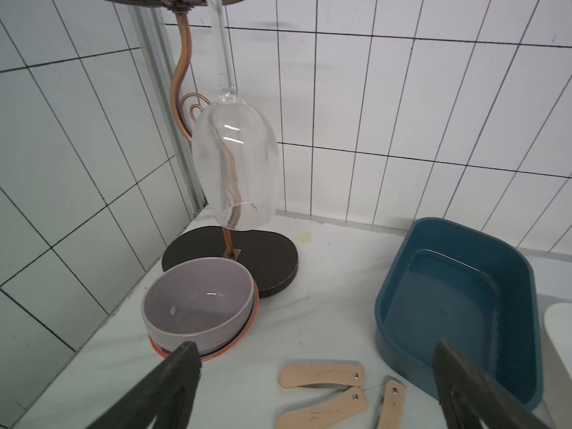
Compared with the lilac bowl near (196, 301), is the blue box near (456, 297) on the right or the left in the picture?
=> right
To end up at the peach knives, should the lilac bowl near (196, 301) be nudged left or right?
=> right
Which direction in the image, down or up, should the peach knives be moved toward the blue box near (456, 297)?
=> up
